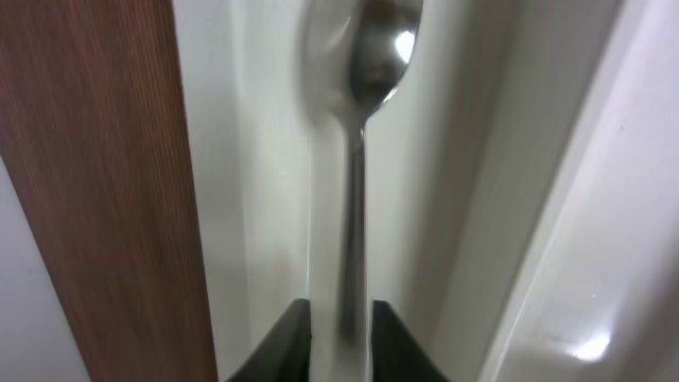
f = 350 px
Q1. gripper to the spoon move?? left right up down fwd back
Round it.
A1. Right: 2cm, up: 7cm and forward: 6cm

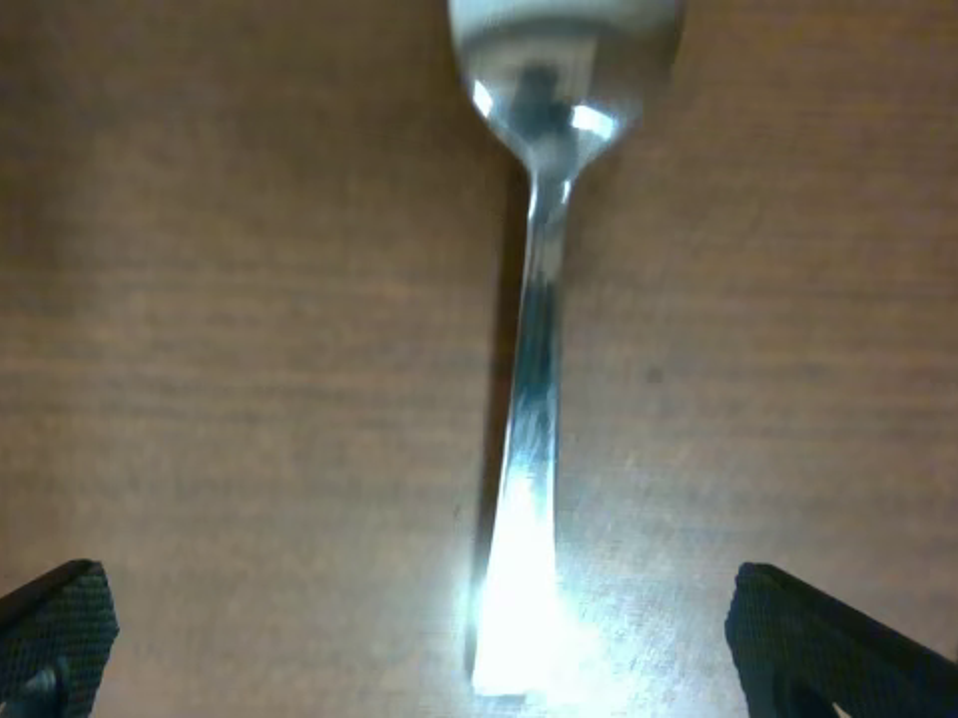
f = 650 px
Q2. gripper to the metal spoon seen at (563, 58) move?? left right up down fwd back
Round it.
A2. Right: 3cm, up: 7cm and forward: 6cm

